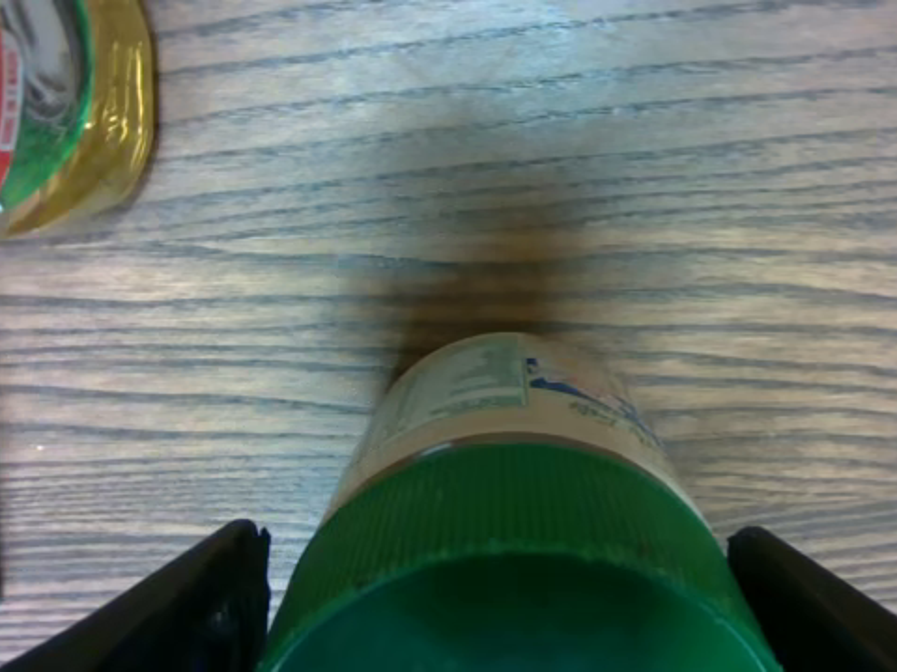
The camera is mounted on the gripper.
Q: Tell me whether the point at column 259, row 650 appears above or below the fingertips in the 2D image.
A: The point at column 259, row 650 appears below the fingertips in the 2D image.
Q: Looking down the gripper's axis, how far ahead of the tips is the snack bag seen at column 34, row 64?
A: Close to 29 millimeters.
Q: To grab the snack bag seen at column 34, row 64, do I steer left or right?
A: Left, I think.
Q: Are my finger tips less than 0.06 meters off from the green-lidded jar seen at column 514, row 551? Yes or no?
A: yes
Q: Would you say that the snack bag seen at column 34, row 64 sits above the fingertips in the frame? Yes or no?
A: Yes.
